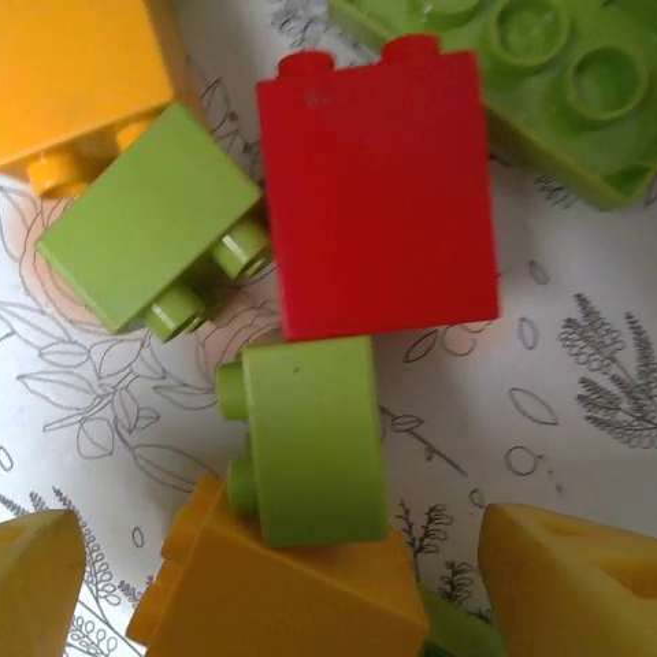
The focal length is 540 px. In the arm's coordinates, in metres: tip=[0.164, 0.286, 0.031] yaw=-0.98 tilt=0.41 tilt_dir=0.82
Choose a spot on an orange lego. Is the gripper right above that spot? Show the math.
Orange lego: pixel (285, 608)
Going straight down, the gripper lands at: (281, 531)
Error right in the picture ≈ 0.001 m
Error up in the picture ≈ -0.007 m
Picture right, in the arm's axes = (cos(yaw), sin(yaw)) = (cos(-0.98), sin(-0.98)) = (0.557, -0.830)
Picture up, in the arm's axes = (-sin(yaw), cos(yaw)) = (0.830, 0.557)
Move = error right · picture right + error up · picture up = 0.001 · (0.557, -0.830) + (-0.007) · (0.830, 0.557) = (-0.005, -0.005) m
Goal = tip + move = (0.164, 0.286) + (-0.005, -0.005) = (0.159, 0.281) m
Length of the move = √((-0.005)² + (-0.005)²) = 0.007 m
Lined up (within 0.02 m)? 0.007 < 0.02, so yes
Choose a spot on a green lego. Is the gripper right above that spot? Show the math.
Green lego: pixel (315, 441)
Going straight down, the gripper lands at: (281, 531)
Error right in the picture ≈ 0.006 m
Error up in the picture ≈ 0.020 m
Picture right, in the arm's axes = (cos(yaw), sin(yaw)) = (cos(-0.98), sin(-0.98)) = (0.557, -0.830)
Picture up, in the arm's axes = (-sin(yaw), cos(yaw)) = (0.830, 0.557)
Move = error right · picture right + error up · picture up = 0.006 · (0.557, -0.830) + 0.020 · (0.830, 0.557) = (0.020, 0.006) m
Goal = tip + move = (0.164, 0.286) + (0.020, 0.006) = (0.184, 0.292) m
Length of the move = √(0.020² + 0.006²) = 0.021 m
Lined up (within 0.02 m)? 0.021 ≥ 0.02, so no
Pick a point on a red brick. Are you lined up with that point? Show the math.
Red brick: pixel (381, 205)
Going straight down, the gripper lands at: (281, 531)
Error right in the picture ≈ 0.017 m
Error up in the picture ≈ 0.054 m
Picture right, in the arm's axes = (cos(yaw), sin(yaw)) = (cos(-0.98), sin(-0.98)) = (0.557, -0.830)
Picture up, in the arm's axes = (-sin(yaw), cos(yaw)) = (0.830, 0.557)
Move = error right · picture right + error up · picture up = 0.017 · (0.557, -0.830) + 0.054 · (0.830, 0.557) = (0.054, 0.016) m
Goal = tip + move = (0.164, 0.286) + (0.054, 0.016) = (0.218, 0.302) m
Length of the move = √(0.054² + 0.016²) = 0.056 m
Lined up (within 0.02 m)? 0.056 ≥ 0.02, so no
